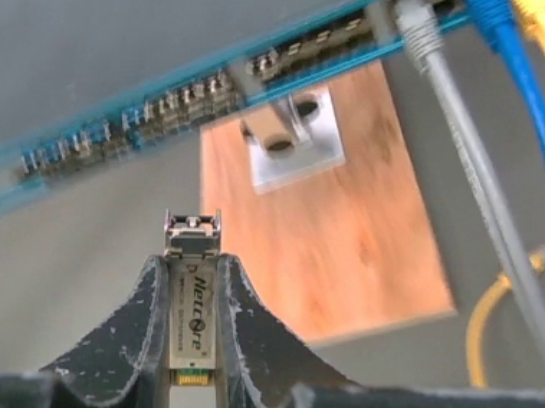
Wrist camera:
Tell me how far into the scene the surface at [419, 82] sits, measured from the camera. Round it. 59 centimetres.
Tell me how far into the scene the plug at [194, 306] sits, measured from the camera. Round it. 10 centimetres.
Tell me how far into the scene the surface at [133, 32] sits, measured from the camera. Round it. 29 centimetres.
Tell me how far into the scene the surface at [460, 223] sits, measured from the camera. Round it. 49 centimetres.
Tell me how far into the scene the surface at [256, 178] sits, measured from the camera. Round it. 60 centimetres.
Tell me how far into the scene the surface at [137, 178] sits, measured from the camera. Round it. 70 centimetres.
